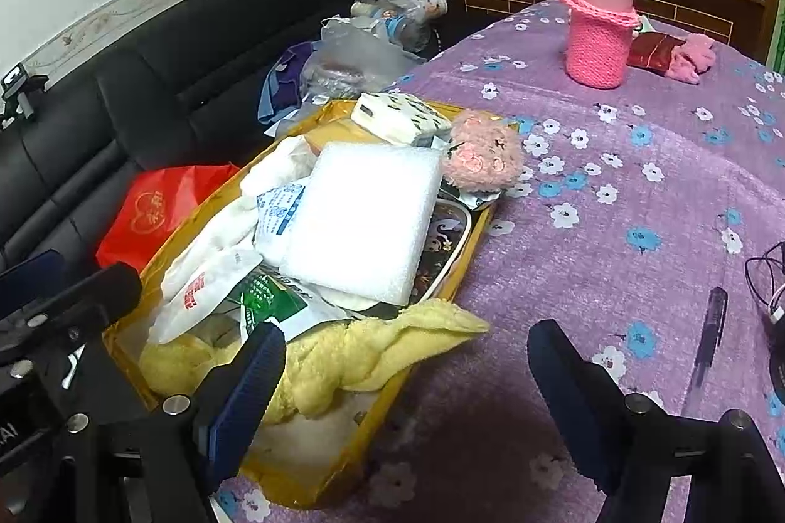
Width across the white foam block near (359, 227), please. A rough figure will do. Approximately 3 in.
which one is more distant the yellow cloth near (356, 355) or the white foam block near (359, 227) The white foam block.
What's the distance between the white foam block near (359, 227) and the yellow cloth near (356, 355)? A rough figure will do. Approximately 3 in.
